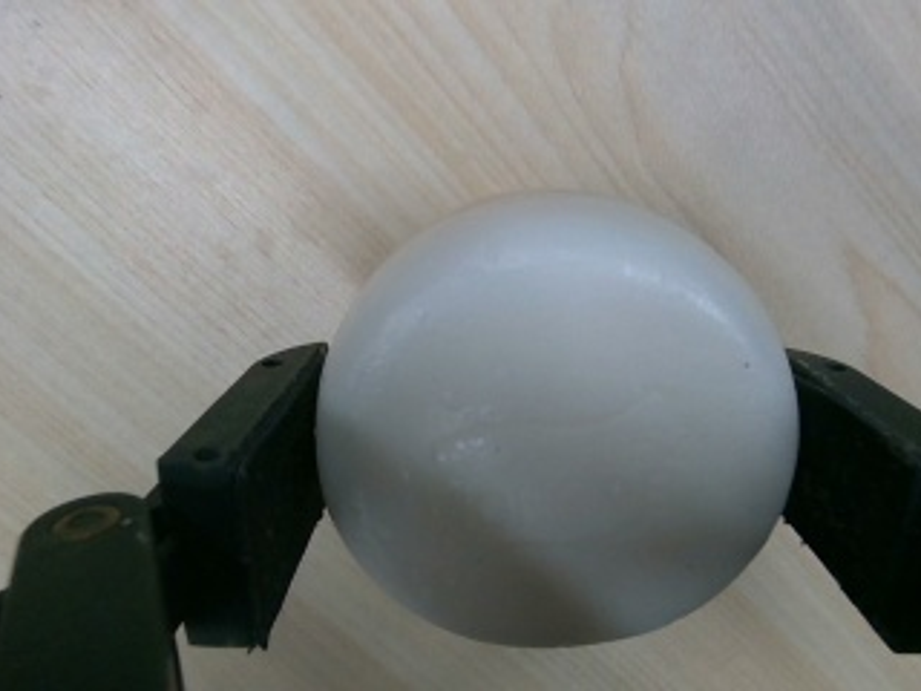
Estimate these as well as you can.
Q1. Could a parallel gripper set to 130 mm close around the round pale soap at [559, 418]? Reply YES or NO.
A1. YES

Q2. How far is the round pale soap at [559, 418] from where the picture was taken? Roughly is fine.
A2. 0.08 m

